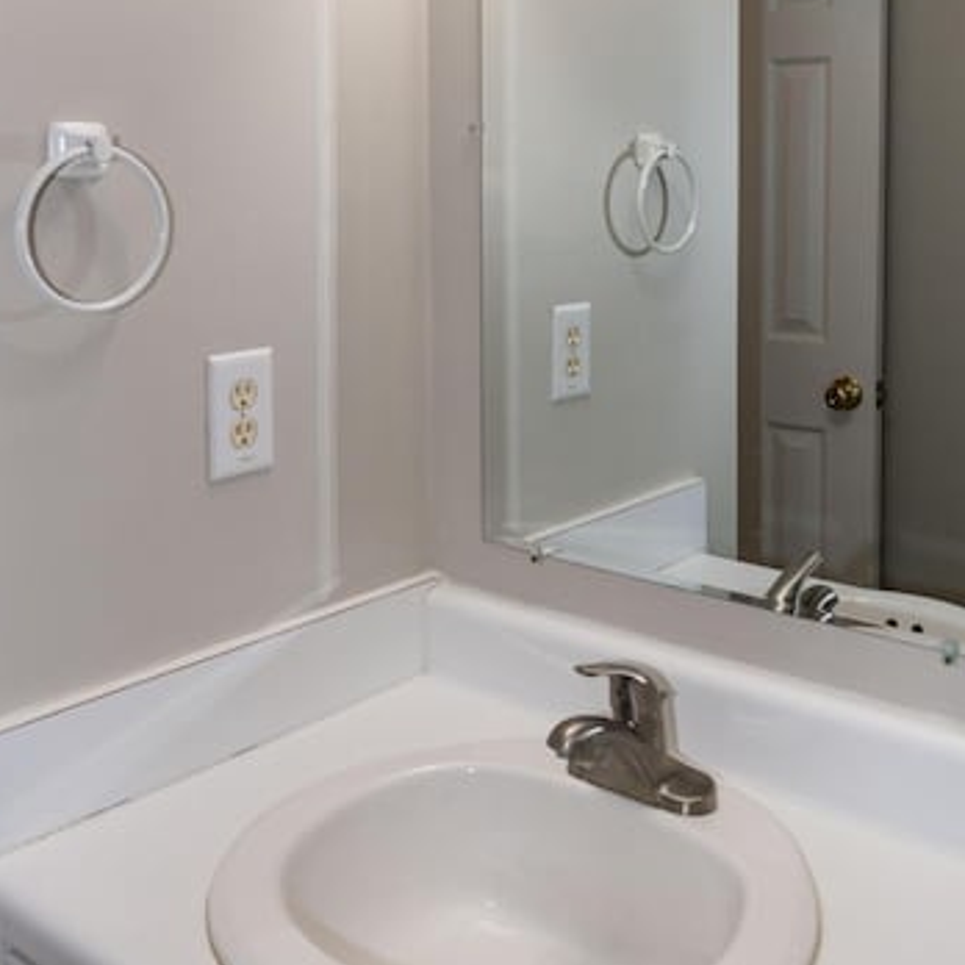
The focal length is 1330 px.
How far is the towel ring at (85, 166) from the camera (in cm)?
107.5
